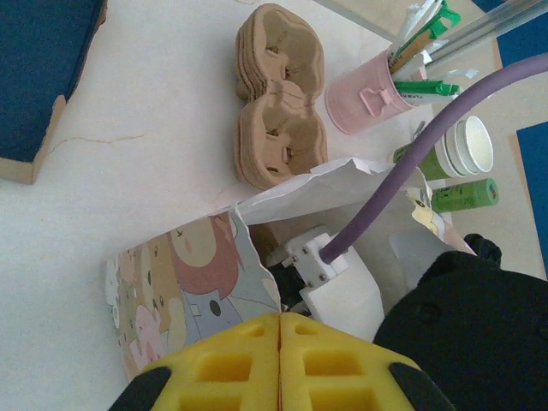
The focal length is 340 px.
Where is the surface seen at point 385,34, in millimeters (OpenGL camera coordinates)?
(239, 366, -717)

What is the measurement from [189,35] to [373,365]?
42.6 centimetres

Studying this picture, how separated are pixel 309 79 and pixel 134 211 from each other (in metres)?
0.256

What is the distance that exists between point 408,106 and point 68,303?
0.455 m

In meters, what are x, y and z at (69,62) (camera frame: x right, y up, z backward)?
(-0.188, 0.131, -0.307)

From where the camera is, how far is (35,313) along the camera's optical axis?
266 millimetres

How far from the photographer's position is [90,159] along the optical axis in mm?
311

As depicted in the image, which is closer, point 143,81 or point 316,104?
point 143,81

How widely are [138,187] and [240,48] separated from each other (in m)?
0.190

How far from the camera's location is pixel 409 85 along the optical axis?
0.417 metres

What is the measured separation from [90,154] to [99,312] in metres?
0.144

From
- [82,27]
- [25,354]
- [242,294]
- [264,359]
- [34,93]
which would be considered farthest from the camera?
[82,27]

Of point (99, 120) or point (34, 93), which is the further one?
point (99, 120)

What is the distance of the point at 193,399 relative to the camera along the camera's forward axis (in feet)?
0.192

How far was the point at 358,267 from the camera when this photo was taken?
0.605 ft

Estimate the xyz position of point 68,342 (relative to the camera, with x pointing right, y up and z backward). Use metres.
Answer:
(-0.171, -0.114, -0.275)

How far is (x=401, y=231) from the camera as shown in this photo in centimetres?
18.5

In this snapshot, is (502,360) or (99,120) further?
(99,120)

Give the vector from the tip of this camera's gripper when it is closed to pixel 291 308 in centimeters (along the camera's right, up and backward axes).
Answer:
(0.7, -1.8, -7.9)

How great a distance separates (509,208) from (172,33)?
0.699 m

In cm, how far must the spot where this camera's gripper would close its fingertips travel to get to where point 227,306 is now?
3.4

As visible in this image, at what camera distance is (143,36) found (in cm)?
36.4

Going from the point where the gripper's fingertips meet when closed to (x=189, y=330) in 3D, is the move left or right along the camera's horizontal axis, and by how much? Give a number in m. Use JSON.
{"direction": "left", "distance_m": 0.040}

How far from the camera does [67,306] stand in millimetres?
279

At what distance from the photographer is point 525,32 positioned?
2.202 feet

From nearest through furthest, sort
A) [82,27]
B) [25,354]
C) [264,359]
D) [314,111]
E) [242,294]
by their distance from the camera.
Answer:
[264,359], [242,294], [25,354], [82,27], [314,111]

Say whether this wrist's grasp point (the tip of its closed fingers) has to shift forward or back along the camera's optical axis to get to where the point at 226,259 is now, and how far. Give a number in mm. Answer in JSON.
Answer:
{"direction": "forward", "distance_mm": 25}
